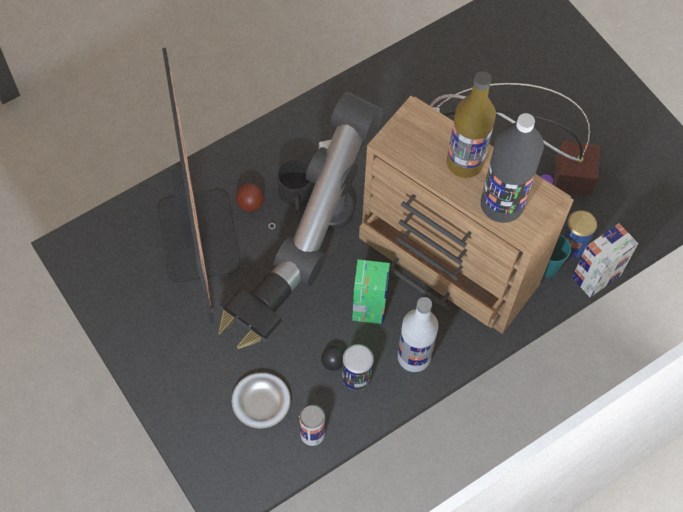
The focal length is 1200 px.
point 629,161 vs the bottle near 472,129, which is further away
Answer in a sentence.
I think point 629,161.
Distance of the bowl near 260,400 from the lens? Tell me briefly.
Around 264 centimeters.
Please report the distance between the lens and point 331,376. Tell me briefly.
267 centimeters.
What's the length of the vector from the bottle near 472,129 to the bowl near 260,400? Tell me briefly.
Close to 80 centimeters.
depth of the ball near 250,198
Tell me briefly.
About 279 centimeters from the camera.
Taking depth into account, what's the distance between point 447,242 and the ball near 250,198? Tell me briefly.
Best guess: 53 centimeters.
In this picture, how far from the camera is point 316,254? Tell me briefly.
About 264 centimeters.
